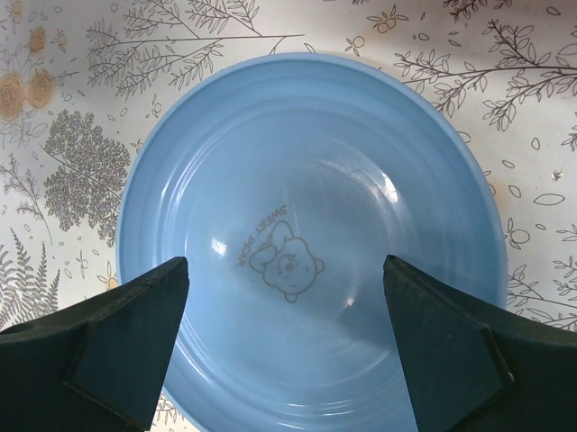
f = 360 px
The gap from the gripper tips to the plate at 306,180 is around 5.7 cm.
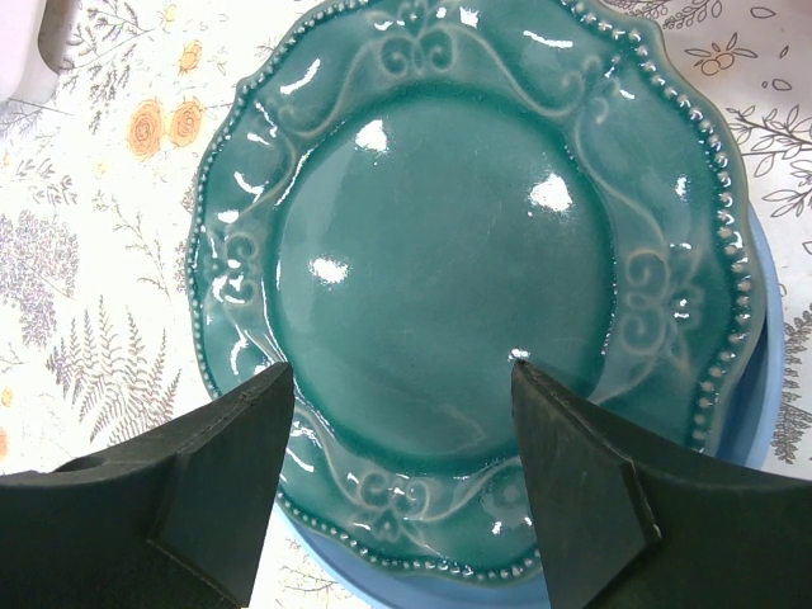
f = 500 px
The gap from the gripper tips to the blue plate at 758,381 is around 9.3 cm.
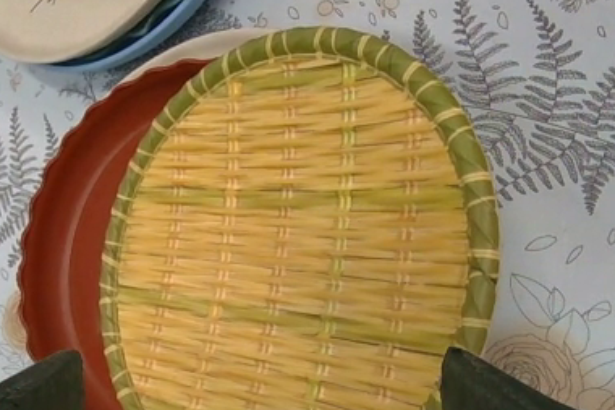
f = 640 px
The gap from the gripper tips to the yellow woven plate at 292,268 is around 9.0 cm.
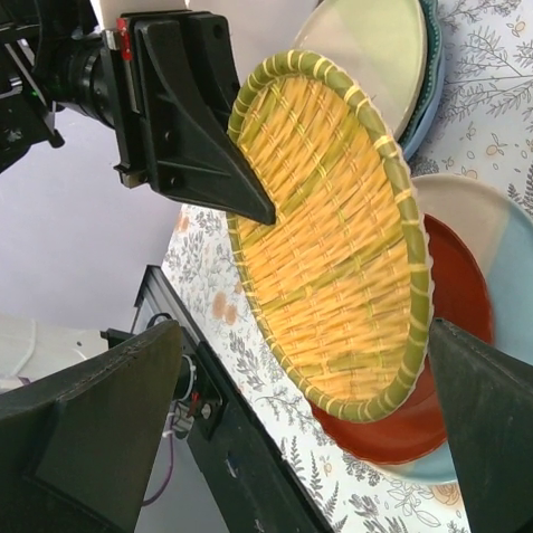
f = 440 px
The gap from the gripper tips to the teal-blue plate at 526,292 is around 16.0 cm.
